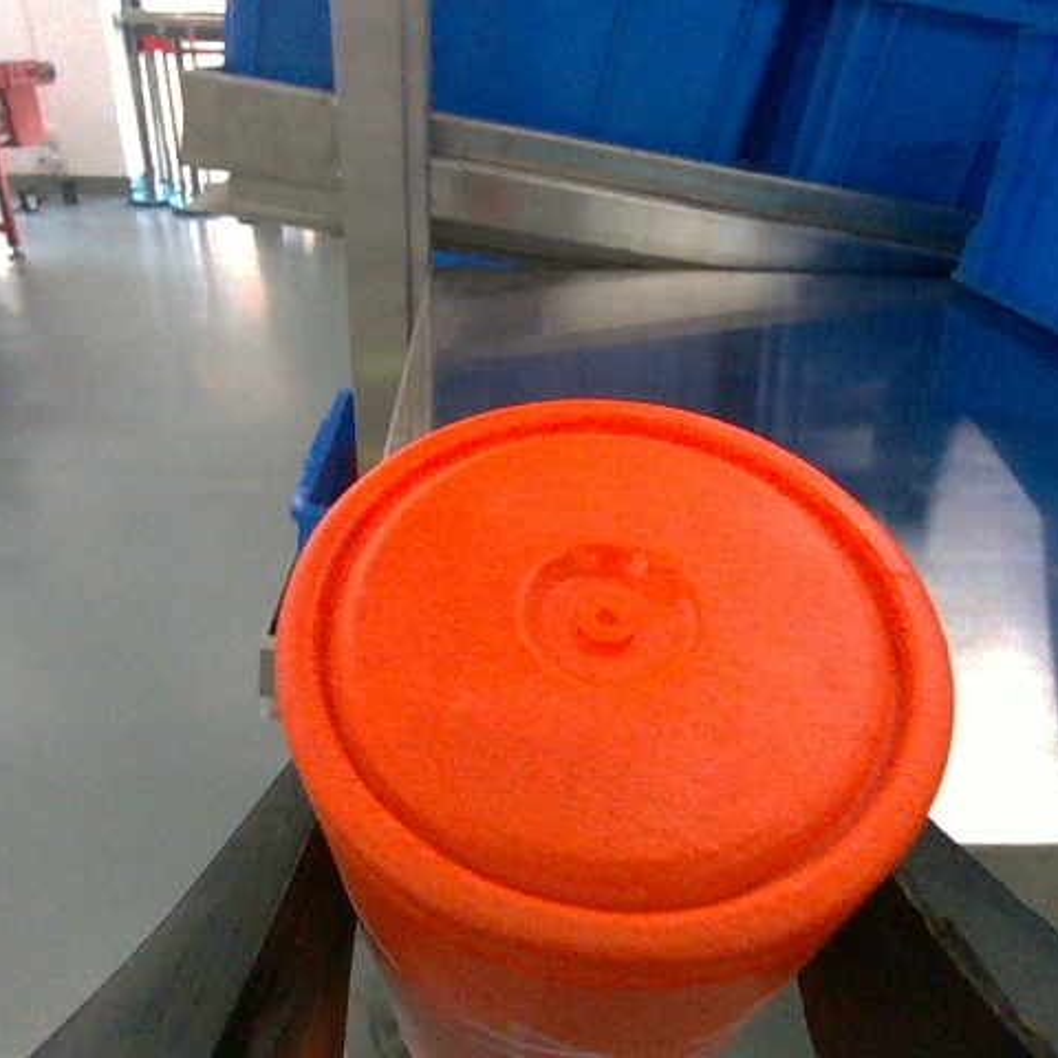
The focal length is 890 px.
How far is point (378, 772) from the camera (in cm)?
6.2
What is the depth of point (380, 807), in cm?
6.0
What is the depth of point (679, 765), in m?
0.062
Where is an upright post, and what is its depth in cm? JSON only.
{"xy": [386, 199], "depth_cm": 65.5}
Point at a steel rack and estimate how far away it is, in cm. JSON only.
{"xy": [649, 186], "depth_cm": 69.0}
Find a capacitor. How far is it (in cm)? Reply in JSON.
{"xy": [616, 664], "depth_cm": 6.5}
